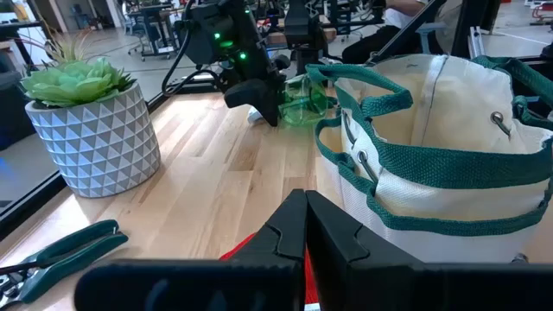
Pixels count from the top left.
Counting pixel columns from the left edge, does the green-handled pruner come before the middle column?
yes
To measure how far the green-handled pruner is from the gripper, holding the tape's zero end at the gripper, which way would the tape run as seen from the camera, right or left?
left
